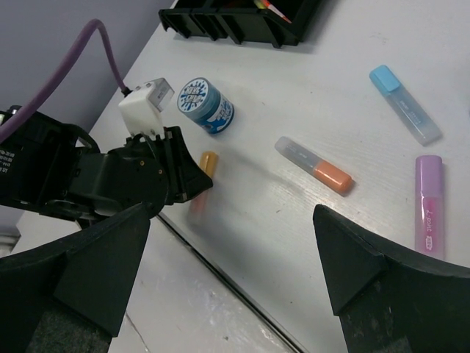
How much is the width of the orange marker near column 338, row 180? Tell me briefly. It's about 2.4 cm across.
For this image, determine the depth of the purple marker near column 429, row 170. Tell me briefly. The depth is 29.1 cm.
